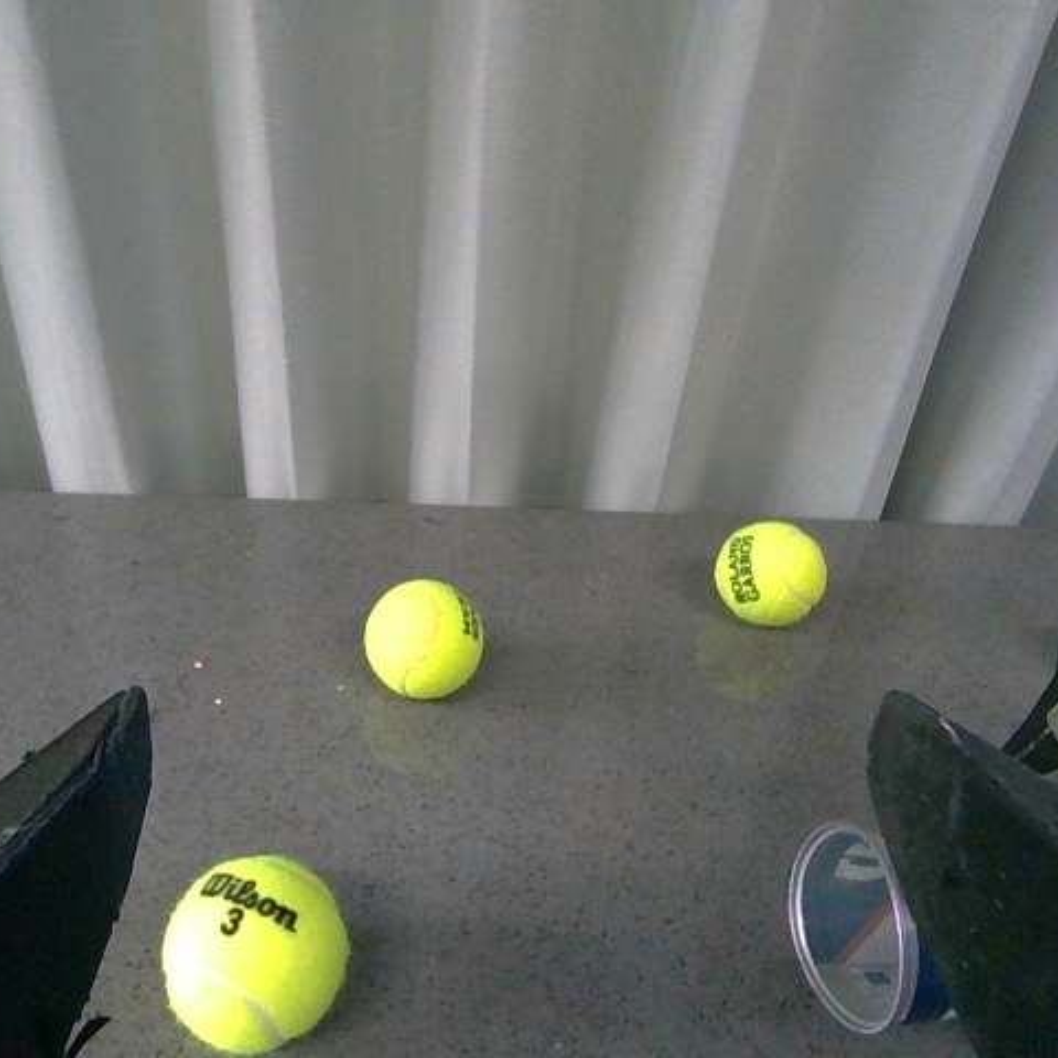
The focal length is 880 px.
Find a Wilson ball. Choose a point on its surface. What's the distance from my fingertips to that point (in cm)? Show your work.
Where the fingertips would meet: pixel (499, 727), depth ≈ 10.2 cm
Wilson ball: pixel (256, 953), depth ≈ 31.0 cm
Forward = object depth - fingertip depth = 31.0 - 10.2 = 20.8 cm
Right of the fingertips ≈ -6.8 cm
Down from the fingertips ≈ 12.4 cm
Distance = √(forward² + right² + down²) = √(20.8² + (-6.8)² + 12.4²) = 25.2 cm
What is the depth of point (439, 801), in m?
0.449
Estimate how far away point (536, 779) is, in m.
0.466
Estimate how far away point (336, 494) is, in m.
0.730
